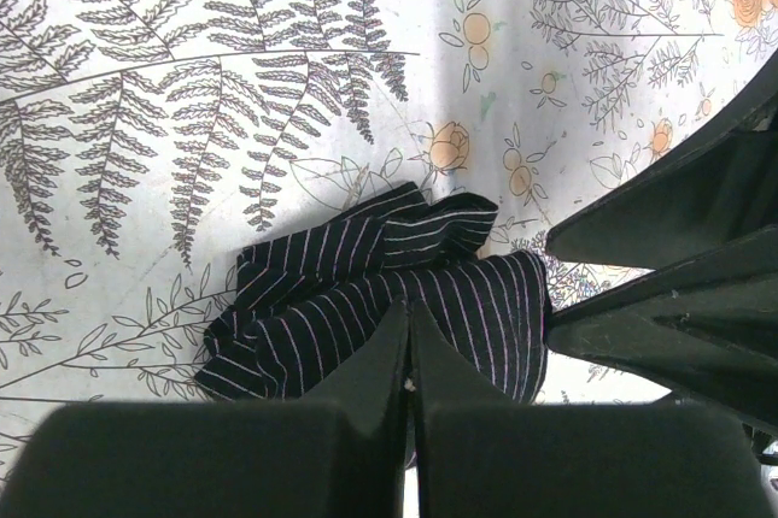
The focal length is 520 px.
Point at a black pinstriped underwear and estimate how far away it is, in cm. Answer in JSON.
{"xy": [387, 280], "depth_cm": 15.7}
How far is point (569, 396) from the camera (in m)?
0.254
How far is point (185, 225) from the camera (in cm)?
13.9
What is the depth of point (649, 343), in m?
0.154
